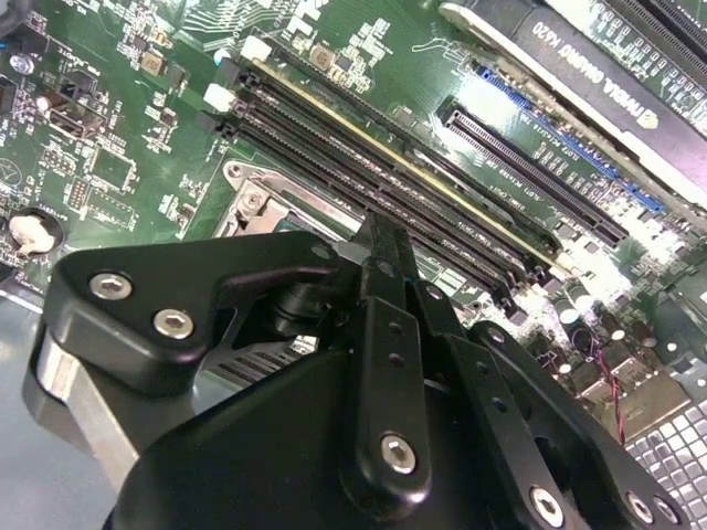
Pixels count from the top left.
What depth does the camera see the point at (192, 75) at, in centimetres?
roughly 16.6 centimetres
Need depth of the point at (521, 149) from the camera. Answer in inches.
roughly 6.8 inches
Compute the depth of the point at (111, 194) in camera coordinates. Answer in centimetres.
roughly 19.4 centimetres
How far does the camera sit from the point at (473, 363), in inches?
roughly 3.7 inches
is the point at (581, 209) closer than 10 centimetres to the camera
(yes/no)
no
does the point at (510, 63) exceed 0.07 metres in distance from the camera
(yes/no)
yes
